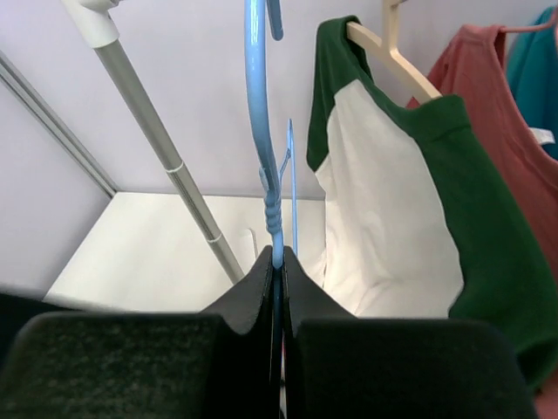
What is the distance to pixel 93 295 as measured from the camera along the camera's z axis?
766mm

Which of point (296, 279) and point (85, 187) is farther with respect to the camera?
point (85, 187)

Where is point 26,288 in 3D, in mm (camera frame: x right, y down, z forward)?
(-598, 179, 785)

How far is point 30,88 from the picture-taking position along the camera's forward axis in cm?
74.4

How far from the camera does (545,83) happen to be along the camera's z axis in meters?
0.436

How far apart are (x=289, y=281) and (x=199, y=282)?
0.652m

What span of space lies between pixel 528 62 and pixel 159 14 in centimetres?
54.3

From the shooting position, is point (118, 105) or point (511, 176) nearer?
point (511, 176)

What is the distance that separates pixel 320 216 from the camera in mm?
755

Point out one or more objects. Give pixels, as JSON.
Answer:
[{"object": "blue hanger", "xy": [262, 131]}]

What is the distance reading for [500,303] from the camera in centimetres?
20.3

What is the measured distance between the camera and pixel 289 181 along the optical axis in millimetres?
775

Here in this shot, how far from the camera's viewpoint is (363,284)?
60.5cm

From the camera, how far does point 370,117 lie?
0.360 m

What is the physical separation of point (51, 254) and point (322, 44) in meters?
0.813

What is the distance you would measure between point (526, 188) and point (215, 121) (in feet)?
1.818

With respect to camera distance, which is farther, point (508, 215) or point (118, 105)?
point (118, 105)

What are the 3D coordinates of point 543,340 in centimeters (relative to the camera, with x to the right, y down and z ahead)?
(14.8, 7.3, 19.1)
